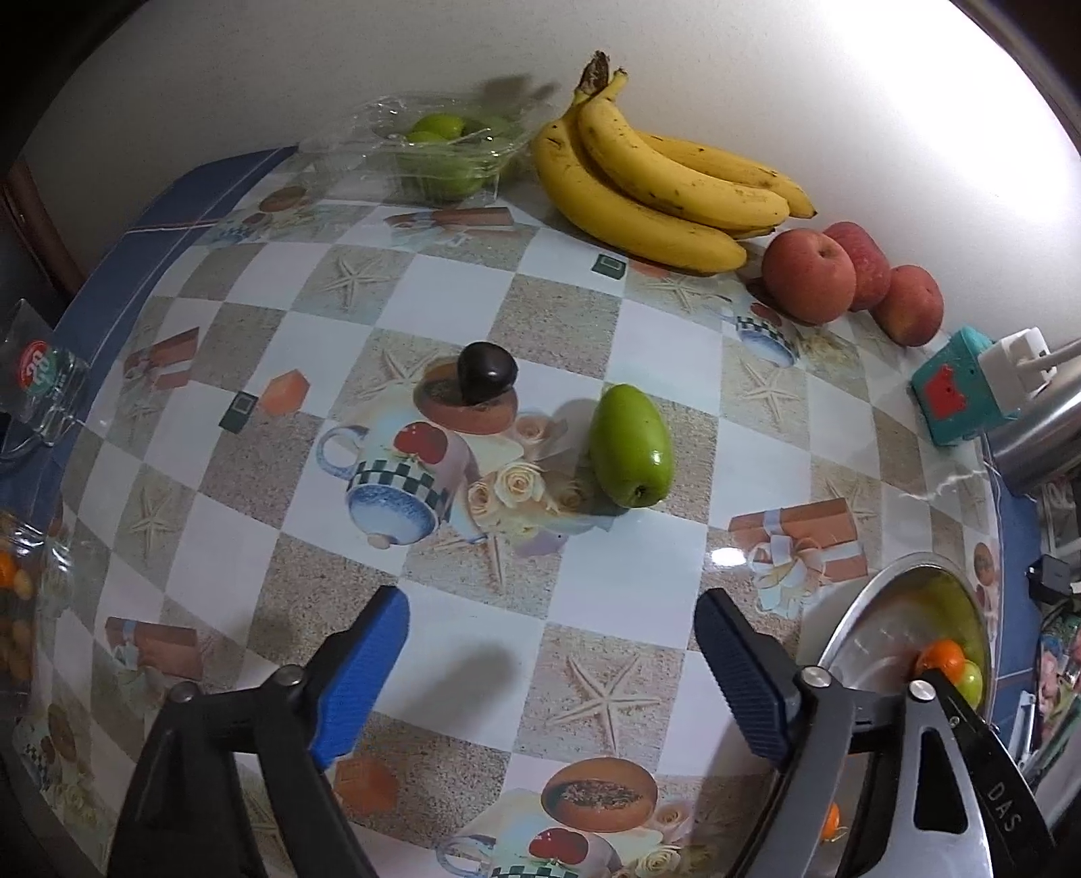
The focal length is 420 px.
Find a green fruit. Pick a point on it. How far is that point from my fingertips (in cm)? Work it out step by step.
Where the fingertips would meet: at (546, 583), depth ~ 13.1 cm
Green fruit: at (628, 434), depth ~ 16.8 cm
Forward = object depth - fingertip depth = 16.8 - 13.1 = 3.7 cm
Right of the fingertips ~ 3.4 cm
Down from the fingertips ~ -5.2 cm
Straight-line distance = sqrt(forward**2 + right**2 + down**2) = sqrt(3.7**2 + 3.4**2 + (-5.2)**2) = 7.2 cm
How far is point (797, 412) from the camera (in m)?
0.22
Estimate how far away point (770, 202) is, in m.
0.21
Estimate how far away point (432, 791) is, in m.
0.14
